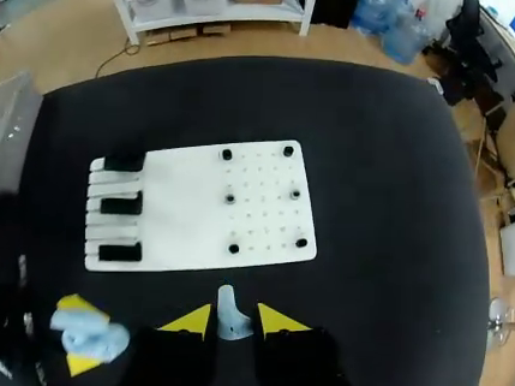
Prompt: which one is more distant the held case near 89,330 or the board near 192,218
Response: The board

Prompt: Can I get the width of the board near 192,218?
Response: ~15.7 cm

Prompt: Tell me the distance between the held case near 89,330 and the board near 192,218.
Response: ~18.8 cm

